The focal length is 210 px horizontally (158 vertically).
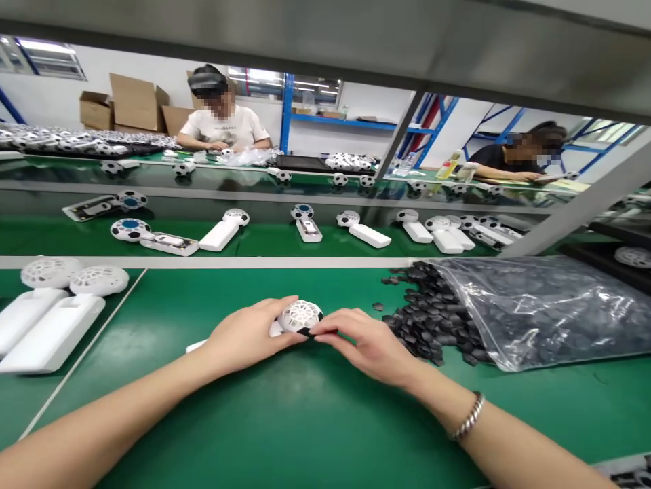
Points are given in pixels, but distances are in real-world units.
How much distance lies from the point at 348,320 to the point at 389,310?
0.558 feet

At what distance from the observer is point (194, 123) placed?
1108 mm

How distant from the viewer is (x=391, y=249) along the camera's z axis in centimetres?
61.3

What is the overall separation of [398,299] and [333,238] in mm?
282

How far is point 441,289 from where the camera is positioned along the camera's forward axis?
1.405 feet

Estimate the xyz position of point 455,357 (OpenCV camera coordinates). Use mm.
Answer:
(185, 216, 331)

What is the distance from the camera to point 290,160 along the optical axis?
4.174 ft

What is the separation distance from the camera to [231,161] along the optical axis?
1012mm

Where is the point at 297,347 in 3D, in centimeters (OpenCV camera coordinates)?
(-3.9, 18.6, 28.7)

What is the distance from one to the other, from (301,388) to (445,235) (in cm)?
58.0

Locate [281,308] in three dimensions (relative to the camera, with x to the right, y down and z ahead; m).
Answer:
(-0.056, 0.107, 0.264)

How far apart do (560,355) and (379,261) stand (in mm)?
291

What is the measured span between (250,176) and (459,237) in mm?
1031

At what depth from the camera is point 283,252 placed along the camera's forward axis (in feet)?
1.677

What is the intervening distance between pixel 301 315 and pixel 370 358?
0.325 feet

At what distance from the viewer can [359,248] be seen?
594 mm

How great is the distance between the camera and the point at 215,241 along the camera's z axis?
42.7 cm

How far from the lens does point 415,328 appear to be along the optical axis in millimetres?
348
